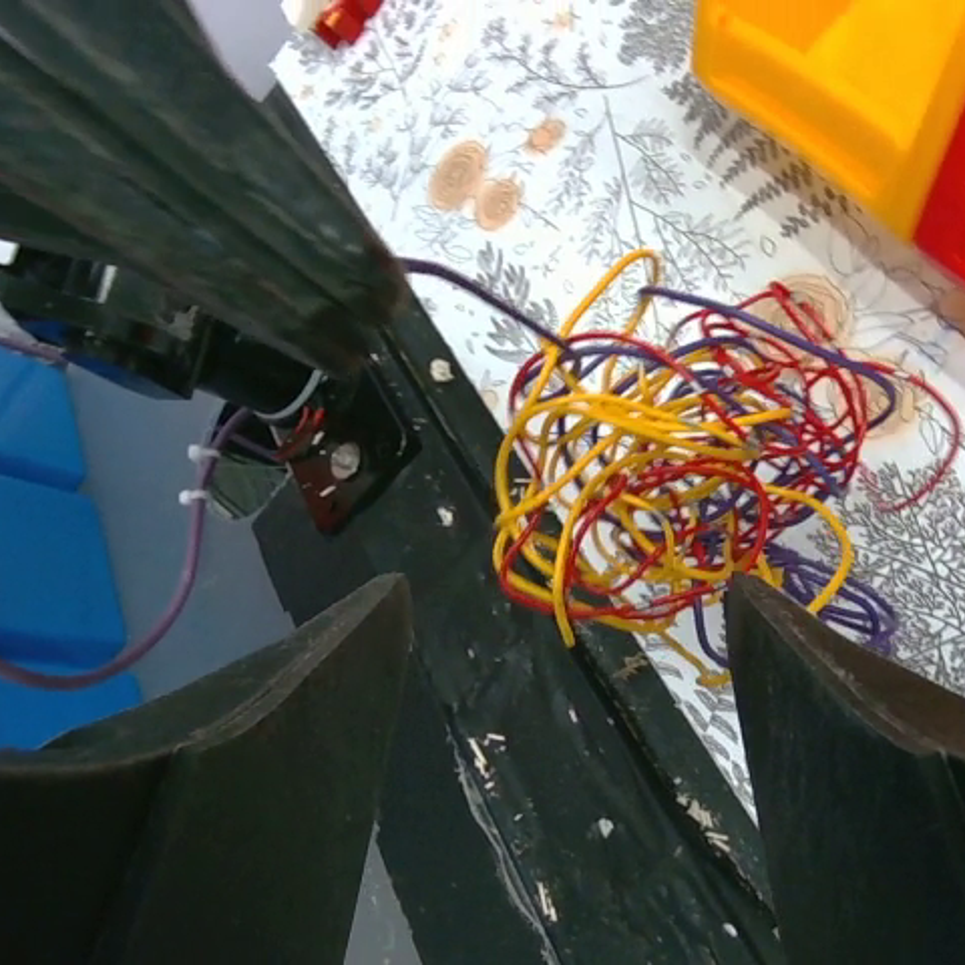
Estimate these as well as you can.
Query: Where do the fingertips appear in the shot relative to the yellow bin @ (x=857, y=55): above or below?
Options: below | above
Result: below
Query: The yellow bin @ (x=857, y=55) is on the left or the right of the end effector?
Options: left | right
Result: right
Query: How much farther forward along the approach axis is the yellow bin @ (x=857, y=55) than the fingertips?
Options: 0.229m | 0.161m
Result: 0.229m
